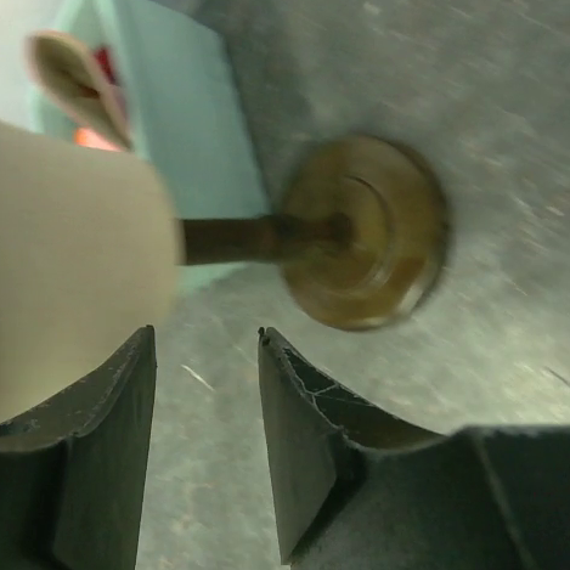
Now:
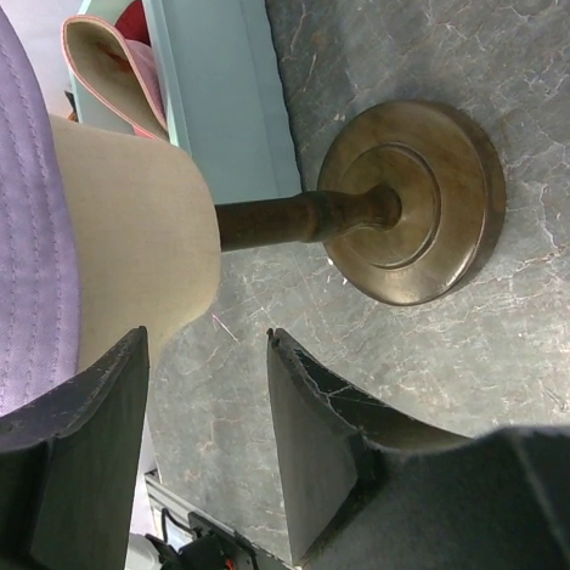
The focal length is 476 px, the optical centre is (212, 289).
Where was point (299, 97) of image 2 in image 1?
[261, 126]
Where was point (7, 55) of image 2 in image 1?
moved
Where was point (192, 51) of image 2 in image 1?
[156, 74]
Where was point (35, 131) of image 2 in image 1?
moved
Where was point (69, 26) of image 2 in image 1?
[34, 39]
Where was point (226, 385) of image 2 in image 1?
[203, 444]
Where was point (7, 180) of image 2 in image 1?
moved
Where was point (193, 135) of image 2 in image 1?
[159, 147]
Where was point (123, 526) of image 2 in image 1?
on the gripper
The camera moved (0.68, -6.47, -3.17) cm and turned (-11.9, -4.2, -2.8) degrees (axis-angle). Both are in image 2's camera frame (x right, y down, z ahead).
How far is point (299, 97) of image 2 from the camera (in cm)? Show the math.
Same point in image 1: (261, 126)
Lens distortion: small
Corrected for the turn = (261, 126) rotated by (11.9, 4.2, 2.8) degrees = (315, 6)
Shift in y = 6 - 97 = -91 px
Pixels from centre = 6 - 289 = -283 px
Depth = (focal length · move down - pixels from centre · move ahead) / shift = (476 · (-6.47) - (-283) · (-3.17)) / (-91) = (-3079.72 - 897.11) / (-91) = -3976.83 / (-91) = 43.7 cm
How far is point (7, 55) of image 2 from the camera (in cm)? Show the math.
Same point in image 1: it moved, so can't triangulate
Depth by eye ≈ 15.1 cm
